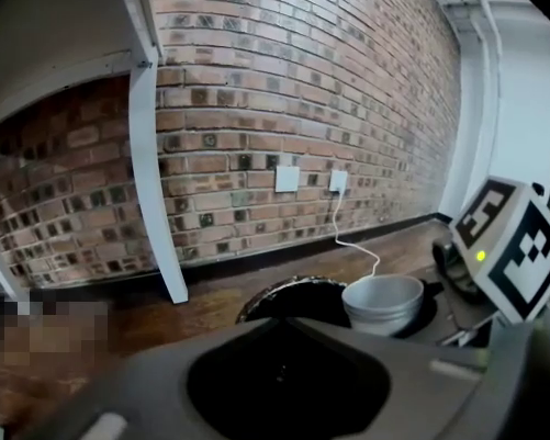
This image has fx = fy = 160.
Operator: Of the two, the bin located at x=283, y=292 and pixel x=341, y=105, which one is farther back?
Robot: Pixel x=341, y=105 sits farther back.
